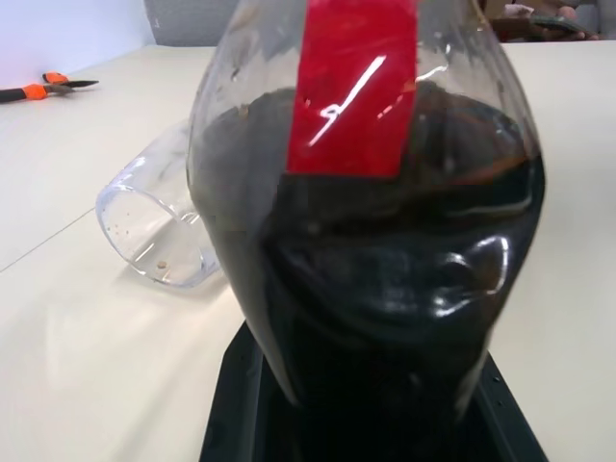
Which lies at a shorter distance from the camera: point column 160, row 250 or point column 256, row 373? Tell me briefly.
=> point column 256, row 373
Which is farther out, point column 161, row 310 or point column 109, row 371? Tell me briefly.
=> Point column 161, row 310 is further.
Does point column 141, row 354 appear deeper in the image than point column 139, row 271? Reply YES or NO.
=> NO
